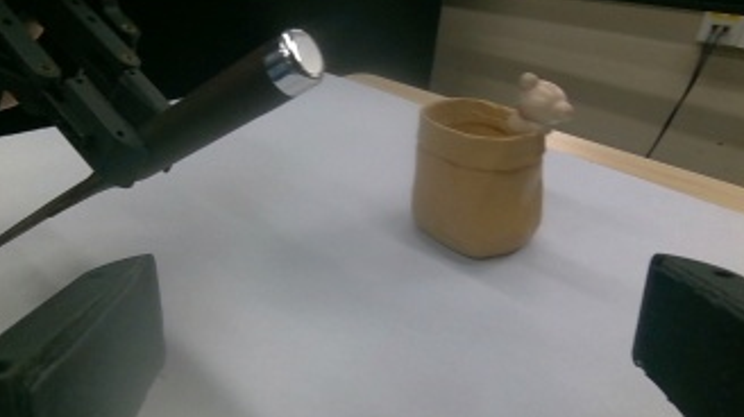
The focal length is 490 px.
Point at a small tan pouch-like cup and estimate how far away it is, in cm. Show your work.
Pixel: (475, 205)
Endpoints: (416, 176), (541, 180)
Apparent size = sqrt((541 - 416)^2 + (180 - 176)^2) = 125 px
True size ≈ 7.4 cm
Distance from the camera = focal length * true size / apparent size = 490 * 7.4 / 125 = 29.0 cm
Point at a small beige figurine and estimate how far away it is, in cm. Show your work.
Pixel: (543, 107)
Endpoints: (518, 100), (573, 114)
Apparent size = sqrt((573 - 518)^2 + (114 - 100)^2) = 57 px
True size ≈ 3.0 cm
Distance from the camera = focal length * true size / apparent size = 490 * 3.0 / 57 = 25.8 cm
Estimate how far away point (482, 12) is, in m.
1.553
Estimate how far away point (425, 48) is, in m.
1.470
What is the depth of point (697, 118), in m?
1.267
